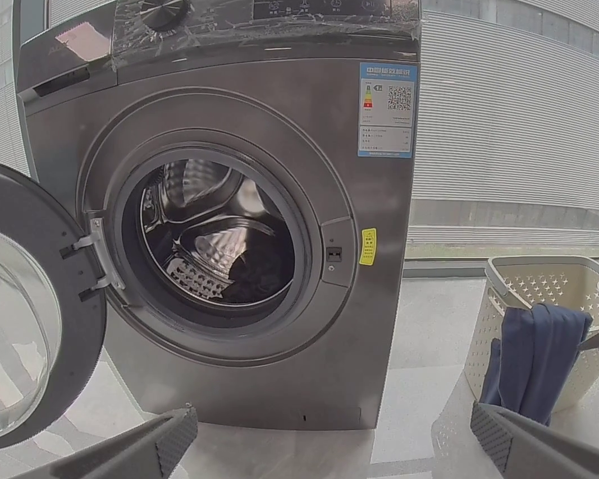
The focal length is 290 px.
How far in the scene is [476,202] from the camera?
1142mm

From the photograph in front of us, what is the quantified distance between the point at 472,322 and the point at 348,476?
0.696 metres

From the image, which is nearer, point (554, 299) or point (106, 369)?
point (554, 299)

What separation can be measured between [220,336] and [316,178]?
0.315 metres

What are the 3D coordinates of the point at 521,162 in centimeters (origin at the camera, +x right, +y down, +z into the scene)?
(95.4, -35.7, 104.5)

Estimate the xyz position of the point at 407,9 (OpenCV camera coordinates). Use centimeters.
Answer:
(11.1, -25.5, 26.0)

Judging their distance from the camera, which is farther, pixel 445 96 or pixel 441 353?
pixel 445 96

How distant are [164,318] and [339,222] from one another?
1.146ft

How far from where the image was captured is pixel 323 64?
0.992 ft

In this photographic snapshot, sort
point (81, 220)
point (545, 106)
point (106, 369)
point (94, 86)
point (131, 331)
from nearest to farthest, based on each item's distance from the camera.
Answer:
point (94, 86)
point (81, 220)
point (131, 331)
point (106, 369)
point (545, 106)

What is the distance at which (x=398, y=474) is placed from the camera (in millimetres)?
474

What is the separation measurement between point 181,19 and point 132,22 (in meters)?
0.072

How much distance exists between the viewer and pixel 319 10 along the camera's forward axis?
0.272 m

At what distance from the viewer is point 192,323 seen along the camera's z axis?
0.486 metres

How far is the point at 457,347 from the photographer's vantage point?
801mm

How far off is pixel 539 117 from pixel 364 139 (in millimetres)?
1200

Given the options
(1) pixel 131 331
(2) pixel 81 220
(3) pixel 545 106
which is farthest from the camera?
(3) pixel 545 106

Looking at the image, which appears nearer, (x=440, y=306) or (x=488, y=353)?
(x=488, y=353)

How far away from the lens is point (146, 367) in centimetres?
54.7

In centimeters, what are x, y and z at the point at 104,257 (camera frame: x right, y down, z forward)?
(-33.4, 2.5, 45.1)

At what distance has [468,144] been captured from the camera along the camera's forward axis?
3.450ft

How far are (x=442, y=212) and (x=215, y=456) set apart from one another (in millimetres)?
1196

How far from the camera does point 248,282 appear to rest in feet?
1.943
